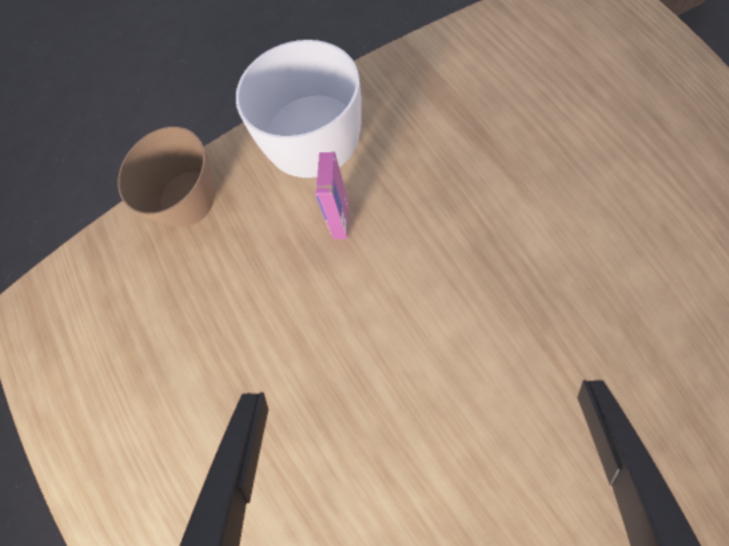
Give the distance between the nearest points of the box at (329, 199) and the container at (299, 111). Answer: 1.0 inches.
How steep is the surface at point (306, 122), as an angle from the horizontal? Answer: 0°.
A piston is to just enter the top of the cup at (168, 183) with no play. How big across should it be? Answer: 3.3 inches.
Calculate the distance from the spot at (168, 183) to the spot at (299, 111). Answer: 5.9 inches.
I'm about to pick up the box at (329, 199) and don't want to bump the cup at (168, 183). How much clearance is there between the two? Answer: 4.1 inches.
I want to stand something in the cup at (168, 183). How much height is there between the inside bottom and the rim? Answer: 2.4 inches.
